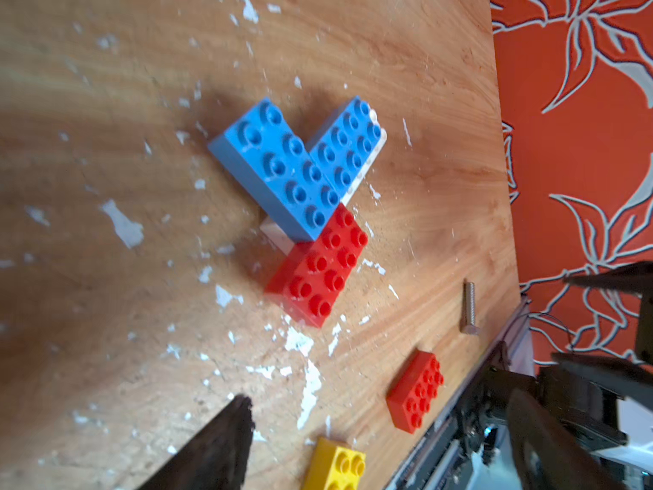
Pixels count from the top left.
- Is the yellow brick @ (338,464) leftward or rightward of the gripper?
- The side of the gripper that the yellow brick @ (338,464) is on is the left.
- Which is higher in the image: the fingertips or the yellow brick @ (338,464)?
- In the image, the fingertips appear higher than the yellow brick @ (338,464).
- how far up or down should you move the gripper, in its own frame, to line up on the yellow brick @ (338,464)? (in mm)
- For the arm to point straight at the yellow brick @ (338,464), its up/down shift in the tool frame is 106 millimeters down.
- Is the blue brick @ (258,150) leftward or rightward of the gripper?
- The side of the gripper that the blue brick @ (258,150) is on is the left.
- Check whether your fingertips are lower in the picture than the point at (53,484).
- No.
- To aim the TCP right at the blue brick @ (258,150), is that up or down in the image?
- In my own camera frame, to point at the blue brick @ (258,150) I have to go up.
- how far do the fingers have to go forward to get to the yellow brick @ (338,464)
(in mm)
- Moving straight along its axis, the tool tip reaches the level of the yellow brick @ (338,464) after 40 millimeters.
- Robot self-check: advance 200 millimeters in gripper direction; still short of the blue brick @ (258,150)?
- No.
